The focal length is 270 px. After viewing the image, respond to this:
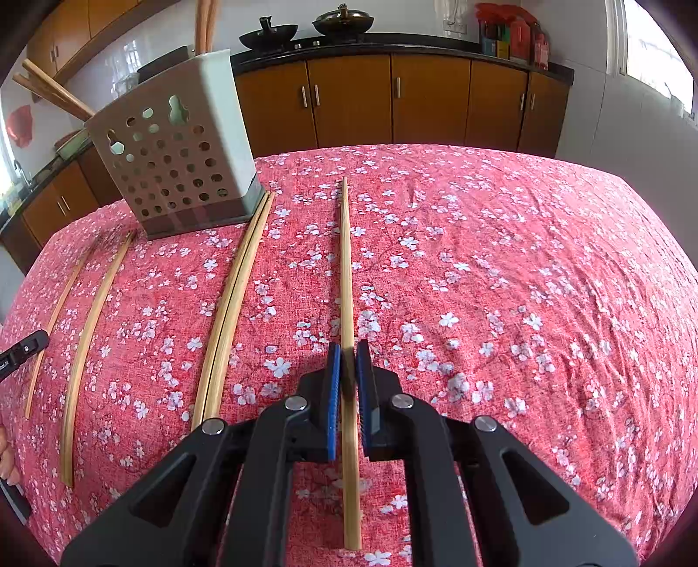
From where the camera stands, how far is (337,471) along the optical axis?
9.6cm

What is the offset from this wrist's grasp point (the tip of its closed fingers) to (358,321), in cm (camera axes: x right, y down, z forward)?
(0.4, -1.6, 1.7)

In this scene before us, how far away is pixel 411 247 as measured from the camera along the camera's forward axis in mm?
182

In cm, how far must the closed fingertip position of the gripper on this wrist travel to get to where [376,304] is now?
3.7

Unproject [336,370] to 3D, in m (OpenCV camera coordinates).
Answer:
(-0.005, 0.032, 0.095)

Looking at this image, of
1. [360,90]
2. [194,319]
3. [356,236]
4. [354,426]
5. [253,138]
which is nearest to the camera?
[354,426]

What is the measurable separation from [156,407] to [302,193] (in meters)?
0.208

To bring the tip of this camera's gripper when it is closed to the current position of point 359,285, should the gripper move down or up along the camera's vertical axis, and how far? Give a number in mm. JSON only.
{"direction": "up", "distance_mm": 35}

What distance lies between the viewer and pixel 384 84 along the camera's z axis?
3.319 ft

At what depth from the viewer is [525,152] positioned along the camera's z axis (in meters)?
1.286

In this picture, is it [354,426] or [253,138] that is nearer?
[354,426]

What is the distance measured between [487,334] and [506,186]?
18.8 cm

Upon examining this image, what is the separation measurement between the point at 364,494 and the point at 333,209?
19.9 centimetres

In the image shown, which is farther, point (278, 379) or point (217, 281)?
point (217, 281)

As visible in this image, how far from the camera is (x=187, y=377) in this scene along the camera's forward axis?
0.417ft

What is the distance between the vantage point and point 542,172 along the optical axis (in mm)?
266

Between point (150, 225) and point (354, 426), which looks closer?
point (354, 426)

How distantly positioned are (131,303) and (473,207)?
30.0cm

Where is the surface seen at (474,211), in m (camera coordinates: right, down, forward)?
(0.108, -0.062, 0.207)

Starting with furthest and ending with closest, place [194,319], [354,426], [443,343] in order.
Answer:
1. [194,319]
2. [443,343]
3. [354,426]

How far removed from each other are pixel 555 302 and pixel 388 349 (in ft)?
0.391

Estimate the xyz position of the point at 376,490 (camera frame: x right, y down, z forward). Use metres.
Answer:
(0.012, 0.088, 0.089)

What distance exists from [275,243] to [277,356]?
0.302 ft

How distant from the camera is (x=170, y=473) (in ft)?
0.140

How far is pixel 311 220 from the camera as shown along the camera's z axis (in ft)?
0.683

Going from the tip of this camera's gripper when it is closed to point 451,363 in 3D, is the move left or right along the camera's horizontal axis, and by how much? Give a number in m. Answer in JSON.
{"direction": "right", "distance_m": 0.051}

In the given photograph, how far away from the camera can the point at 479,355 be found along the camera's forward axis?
12.5cm
